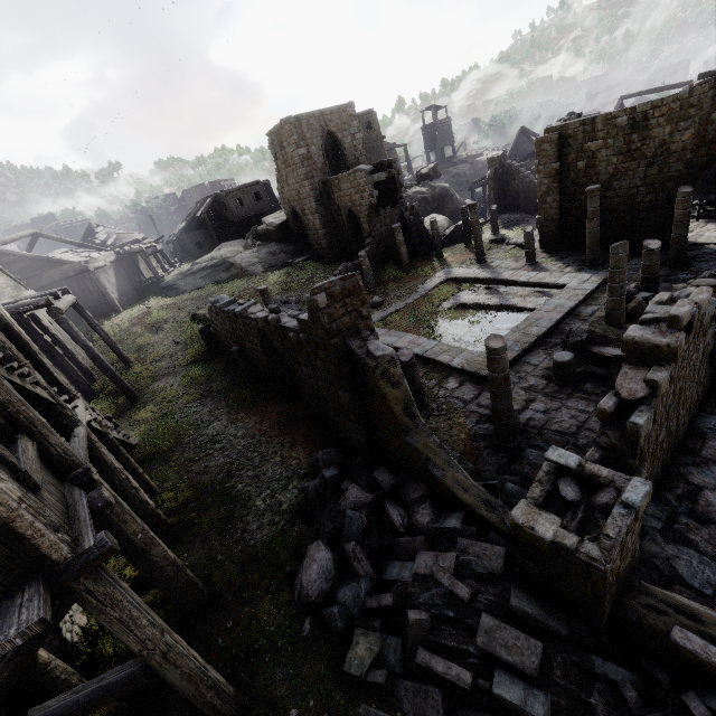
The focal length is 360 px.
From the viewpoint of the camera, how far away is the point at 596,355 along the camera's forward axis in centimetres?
1240

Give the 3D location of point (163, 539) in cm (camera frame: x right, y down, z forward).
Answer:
(-502, 471, 927)

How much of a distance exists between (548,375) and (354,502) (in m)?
8.17

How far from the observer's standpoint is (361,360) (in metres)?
7.96

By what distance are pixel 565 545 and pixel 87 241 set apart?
47.3 m

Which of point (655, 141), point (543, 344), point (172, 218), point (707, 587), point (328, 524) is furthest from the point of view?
point (172, 218)

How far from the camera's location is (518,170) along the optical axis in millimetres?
31594

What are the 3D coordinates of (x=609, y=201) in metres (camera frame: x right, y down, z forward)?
(13.75, -8.54, 19.59)

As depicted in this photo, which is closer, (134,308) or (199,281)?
(134,308)

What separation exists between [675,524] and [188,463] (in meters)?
13.3

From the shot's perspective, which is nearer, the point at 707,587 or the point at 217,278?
the point at 707,587

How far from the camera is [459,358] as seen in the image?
14156 millimetres

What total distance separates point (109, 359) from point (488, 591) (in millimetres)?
23770

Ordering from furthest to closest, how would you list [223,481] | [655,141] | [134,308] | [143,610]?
[134,308], [655,141], [223,481], [143,610]

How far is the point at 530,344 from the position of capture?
13812mm

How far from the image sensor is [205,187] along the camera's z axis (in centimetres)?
6681

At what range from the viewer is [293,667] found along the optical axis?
6465 millimetres

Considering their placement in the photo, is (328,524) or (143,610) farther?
(328,524)

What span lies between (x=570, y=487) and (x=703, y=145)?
19.6 metres

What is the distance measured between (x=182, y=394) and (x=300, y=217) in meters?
19.8

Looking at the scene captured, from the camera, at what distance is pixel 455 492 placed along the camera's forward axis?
7715 mm

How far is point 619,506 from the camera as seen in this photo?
503 cm

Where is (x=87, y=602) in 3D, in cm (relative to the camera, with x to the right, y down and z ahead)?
(-331, 300, 439)
